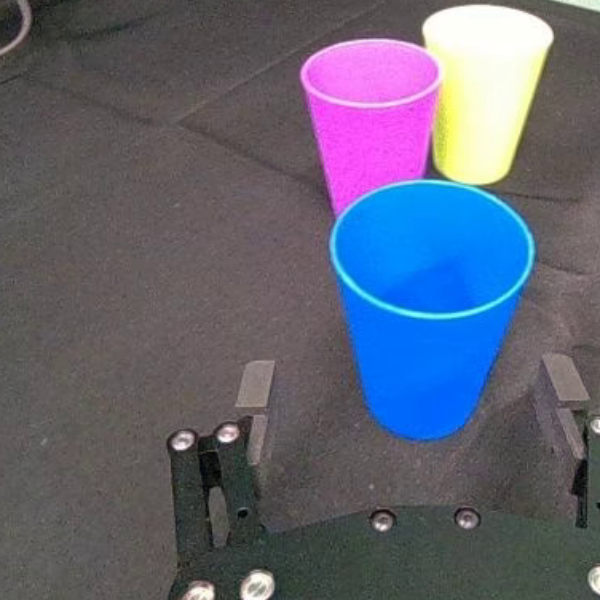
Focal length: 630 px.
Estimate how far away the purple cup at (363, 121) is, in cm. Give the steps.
True size ~ 5.7 cm
Endpoints: (315, 134), (436, 104)
Size in the image = sqrt((436 - 315)**2 + (134 - 104)**2) = 125 px
Depth = focal length * true size / size in the image = 630 * 5.7 / 125 = 28.7 cm
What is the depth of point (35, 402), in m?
0.248
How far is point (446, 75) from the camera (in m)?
0.309
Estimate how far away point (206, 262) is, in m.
0.308
